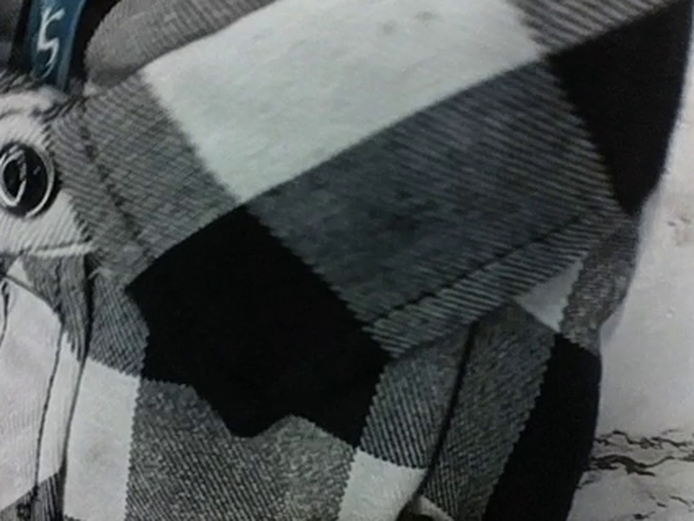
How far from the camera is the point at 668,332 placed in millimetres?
93

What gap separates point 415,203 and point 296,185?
0.014 m

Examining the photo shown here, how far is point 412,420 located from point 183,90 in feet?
0.198

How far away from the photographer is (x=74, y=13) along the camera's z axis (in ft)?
0.247

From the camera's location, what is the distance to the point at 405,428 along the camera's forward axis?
88 mm

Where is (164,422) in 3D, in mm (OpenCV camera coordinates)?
(-31, 28, 90)

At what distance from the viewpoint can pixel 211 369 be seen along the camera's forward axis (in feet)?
0.273

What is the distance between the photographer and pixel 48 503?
0.302ft

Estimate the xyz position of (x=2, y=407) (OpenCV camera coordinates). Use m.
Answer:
(-0.069, 0.029, 0.095)

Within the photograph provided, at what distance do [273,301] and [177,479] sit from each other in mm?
42

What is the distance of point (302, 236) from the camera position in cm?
6.9

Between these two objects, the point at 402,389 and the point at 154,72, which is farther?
the point at 402,389

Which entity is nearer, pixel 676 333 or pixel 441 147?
pixel 441 147

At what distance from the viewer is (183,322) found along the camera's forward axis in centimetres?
7.8

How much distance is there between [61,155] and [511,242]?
62 millimetres

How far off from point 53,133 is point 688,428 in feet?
0.385

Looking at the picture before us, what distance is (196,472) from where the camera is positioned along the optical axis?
0.296 ft

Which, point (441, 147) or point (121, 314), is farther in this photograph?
point (121, 314)

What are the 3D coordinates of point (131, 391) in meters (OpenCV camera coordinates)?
(-0.037, 0.022, 0.090)

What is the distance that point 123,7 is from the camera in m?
0.070
